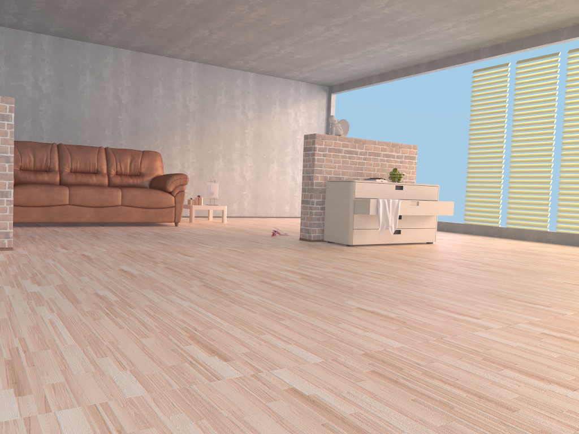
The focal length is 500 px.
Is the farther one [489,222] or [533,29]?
[489,222]

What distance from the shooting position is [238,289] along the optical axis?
246cm

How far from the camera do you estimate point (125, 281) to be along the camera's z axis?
255cm

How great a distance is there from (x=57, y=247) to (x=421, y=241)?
11.0 ft

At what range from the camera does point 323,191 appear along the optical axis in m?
4.95

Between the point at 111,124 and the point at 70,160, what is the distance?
1.39 m

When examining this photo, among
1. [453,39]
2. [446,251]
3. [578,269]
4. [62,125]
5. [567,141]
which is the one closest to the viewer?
[578,269]

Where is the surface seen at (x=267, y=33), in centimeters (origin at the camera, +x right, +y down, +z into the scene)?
(-28, -232, 633)

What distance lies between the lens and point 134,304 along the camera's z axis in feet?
6.73

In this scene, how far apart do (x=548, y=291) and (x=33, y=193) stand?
485 cm

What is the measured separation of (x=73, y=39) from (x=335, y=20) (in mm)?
3710

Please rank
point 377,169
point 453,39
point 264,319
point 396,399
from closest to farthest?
point 396,399, point 264,319, point 377,169, point 453,39

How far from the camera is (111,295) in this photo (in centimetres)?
221

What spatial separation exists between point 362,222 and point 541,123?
2.91 meters

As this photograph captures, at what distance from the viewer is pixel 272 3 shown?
5311 millimetres

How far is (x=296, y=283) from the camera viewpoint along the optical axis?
2.66 meters

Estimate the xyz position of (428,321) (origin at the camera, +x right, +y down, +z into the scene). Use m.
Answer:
(0.55, 0.41, 1.97)

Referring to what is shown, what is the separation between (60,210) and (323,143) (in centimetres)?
292

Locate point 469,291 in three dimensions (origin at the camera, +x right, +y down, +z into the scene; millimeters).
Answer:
(943, 392, 2624)

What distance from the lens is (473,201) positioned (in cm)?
676

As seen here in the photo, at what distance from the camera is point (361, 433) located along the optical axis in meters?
1.03

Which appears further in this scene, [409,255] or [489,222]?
[489,222]

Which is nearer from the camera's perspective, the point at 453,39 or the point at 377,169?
the point at 377,169
